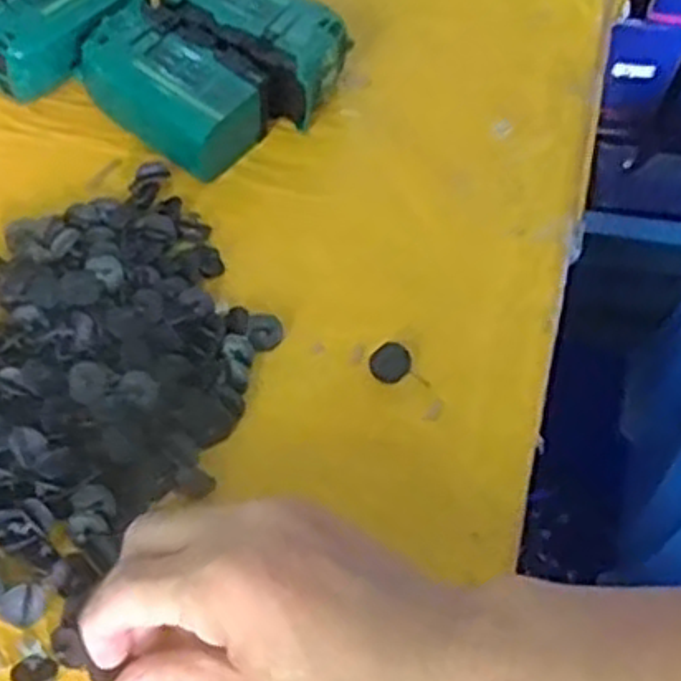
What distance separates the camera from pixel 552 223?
493 millimetres

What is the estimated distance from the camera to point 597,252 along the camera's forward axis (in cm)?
84.7

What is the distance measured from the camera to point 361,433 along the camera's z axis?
1.384 ft

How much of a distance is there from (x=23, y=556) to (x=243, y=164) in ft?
0.74

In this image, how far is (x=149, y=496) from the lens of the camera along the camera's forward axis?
0.39m

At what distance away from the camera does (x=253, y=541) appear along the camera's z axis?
313 mm

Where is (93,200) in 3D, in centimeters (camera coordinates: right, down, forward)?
(-12.0, -6.8, 47.0)

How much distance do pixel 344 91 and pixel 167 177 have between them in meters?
0.11

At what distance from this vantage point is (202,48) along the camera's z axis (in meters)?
0.48

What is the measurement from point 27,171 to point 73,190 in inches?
1.09

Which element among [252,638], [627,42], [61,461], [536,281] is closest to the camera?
[252,638]

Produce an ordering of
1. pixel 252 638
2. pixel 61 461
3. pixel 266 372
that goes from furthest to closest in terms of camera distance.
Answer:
1. pixel 266 372
2. pixel 61 461
3. pixel 252 638

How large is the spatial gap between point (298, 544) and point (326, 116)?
0.887ft

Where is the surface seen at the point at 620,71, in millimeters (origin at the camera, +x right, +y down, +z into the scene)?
(232, -223, 870)

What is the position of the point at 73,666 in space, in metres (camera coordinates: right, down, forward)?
(-0.103, 0.126, 0.360)

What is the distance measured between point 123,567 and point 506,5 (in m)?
0.39

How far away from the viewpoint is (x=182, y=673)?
0.34 metres

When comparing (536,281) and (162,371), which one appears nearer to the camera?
(162,371)

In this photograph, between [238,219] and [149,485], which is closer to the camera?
[149,485]

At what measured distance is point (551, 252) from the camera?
483 mm

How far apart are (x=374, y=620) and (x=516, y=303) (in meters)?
0.20

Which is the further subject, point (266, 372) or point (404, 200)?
point (404, 200)

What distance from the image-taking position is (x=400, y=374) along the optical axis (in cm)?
43.8
